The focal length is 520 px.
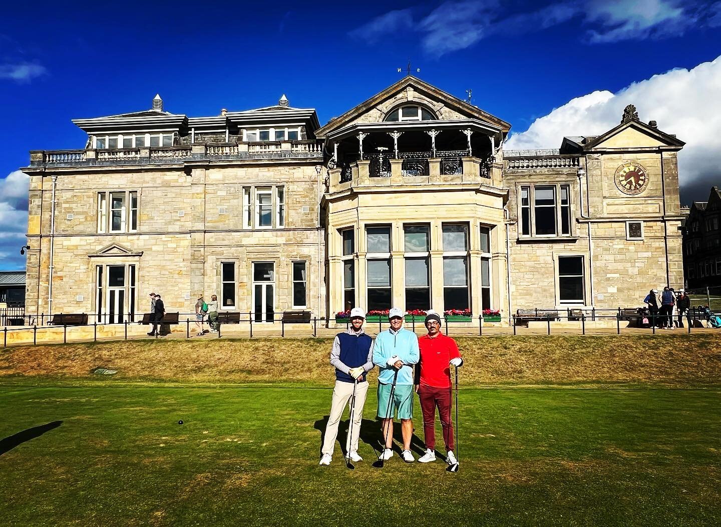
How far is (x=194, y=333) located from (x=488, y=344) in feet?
43.0

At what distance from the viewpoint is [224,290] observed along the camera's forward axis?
2817 centimetres

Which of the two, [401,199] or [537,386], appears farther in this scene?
[401,199]

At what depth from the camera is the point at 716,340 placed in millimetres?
17281

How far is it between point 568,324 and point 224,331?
1507 cm

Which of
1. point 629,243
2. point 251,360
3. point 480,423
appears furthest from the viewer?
point 629,243

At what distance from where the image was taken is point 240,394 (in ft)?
42.5

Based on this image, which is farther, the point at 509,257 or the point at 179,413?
the point at 509,257

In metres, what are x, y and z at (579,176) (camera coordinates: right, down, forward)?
(11.85, -4.71, 27.88)

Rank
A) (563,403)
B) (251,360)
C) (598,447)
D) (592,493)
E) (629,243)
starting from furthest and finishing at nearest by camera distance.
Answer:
1. (629,243)
2. (251,360)
3. (563,403)
4. (598,447)
5. (592,493)

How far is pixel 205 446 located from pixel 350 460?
2337 mm

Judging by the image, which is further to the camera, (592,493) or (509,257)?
(509,257)

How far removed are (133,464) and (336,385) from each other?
2.87 meters

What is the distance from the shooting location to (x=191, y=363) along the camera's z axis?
1734cm

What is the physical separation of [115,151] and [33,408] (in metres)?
21.9

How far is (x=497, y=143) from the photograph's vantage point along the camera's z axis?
85.7 feet

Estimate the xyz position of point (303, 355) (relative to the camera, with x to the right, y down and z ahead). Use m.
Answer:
(-1.93, 3.08, 17.31)

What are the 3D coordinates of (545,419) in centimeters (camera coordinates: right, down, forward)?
(342, 290, 955)

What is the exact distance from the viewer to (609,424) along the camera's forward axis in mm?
9102

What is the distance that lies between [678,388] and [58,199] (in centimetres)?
3077

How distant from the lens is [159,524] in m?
5.02

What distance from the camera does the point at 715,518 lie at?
16.5ft

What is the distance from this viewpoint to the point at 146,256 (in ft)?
93.7
